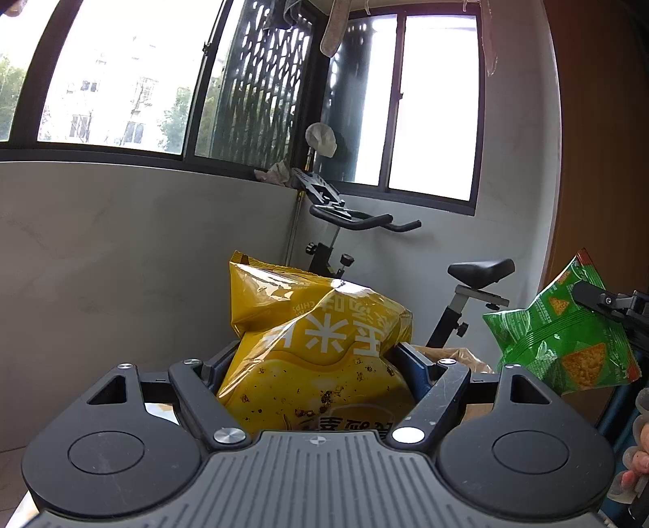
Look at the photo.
Quick one: depth of the spot at pixel (579, 280)? Measure in millimetres. Don't use digits.

one hundred eighty-two millimetres

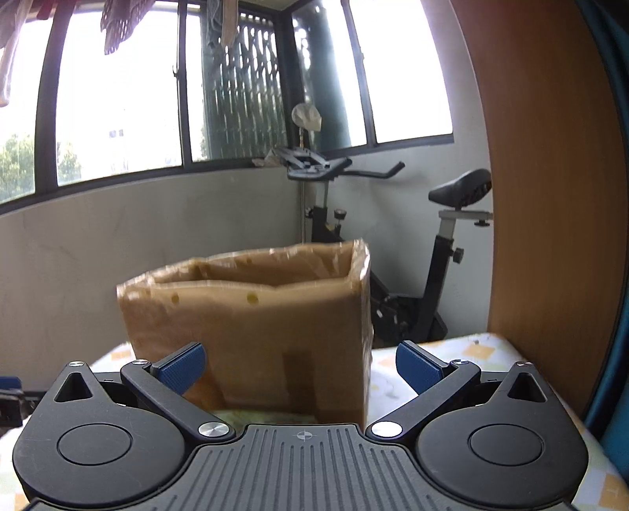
Quick one: depth of the spot at pixel (341, 107)? Measure in millimetres. Don't use digits.

one thousand five hundred one millimetres

